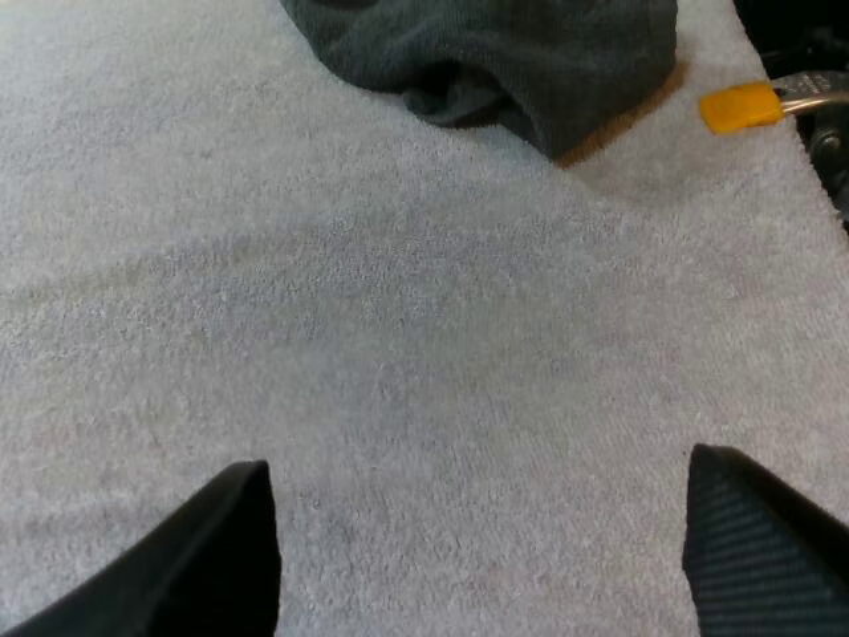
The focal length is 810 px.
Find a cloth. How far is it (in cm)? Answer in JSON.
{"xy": [549, 69], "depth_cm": 38.3}
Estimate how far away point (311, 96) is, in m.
0.469
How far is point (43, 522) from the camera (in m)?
0.324
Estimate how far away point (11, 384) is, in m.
0.373
